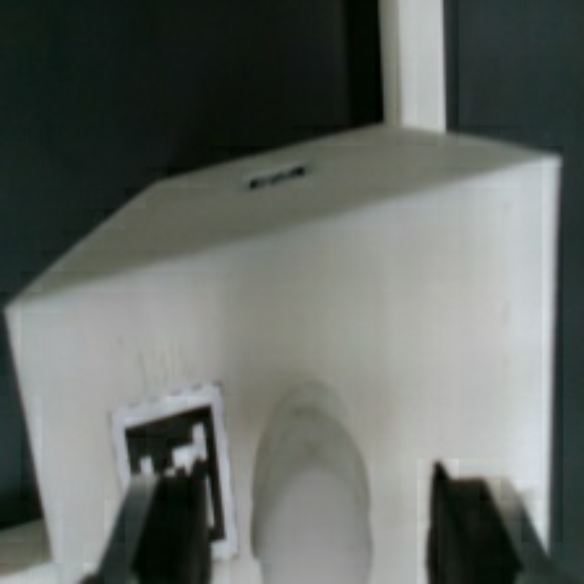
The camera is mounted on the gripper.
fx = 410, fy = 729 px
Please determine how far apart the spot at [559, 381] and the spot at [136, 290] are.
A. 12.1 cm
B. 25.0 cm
B
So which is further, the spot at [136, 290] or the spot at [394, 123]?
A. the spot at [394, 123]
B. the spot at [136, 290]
A
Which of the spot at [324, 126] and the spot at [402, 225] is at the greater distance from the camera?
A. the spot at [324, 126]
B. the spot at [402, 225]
A
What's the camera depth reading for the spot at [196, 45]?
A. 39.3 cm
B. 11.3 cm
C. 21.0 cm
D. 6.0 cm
C
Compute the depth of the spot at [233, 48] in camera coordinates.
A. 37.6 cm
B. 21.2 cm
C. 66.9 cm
B
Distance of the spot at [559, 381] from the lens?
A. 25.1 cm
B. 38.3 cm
A
